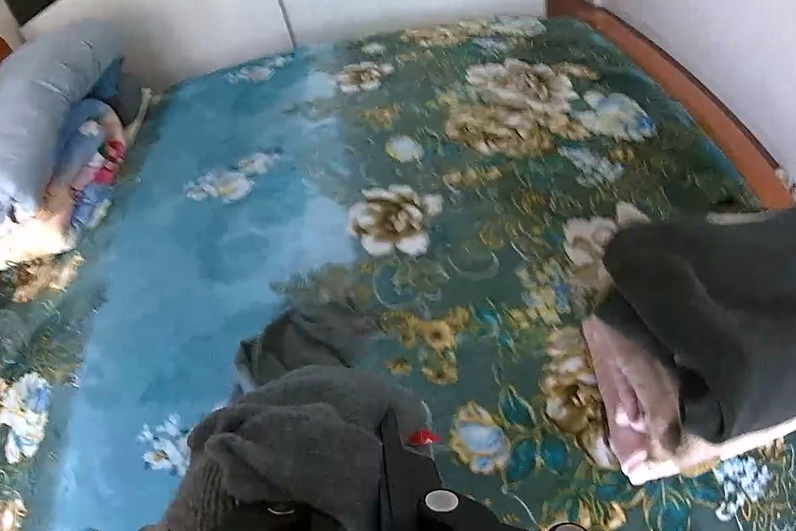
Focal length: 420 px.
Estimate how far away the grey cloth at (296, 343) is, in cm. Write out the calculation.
Real size ≈ 21.1 cm
Edge pixels: (234, 359), (374, 325)
Apparent size = √((374 − 234)² + (359 − 325)²) = 144 px
Depth = focal length × real size ÷ apparent size = 420 × 21.1 ÷ 144 = 61.5 cm
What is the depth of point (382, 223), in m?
0.684
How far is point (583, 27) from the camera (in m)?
0.979
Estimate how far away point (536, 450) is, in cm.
45.3
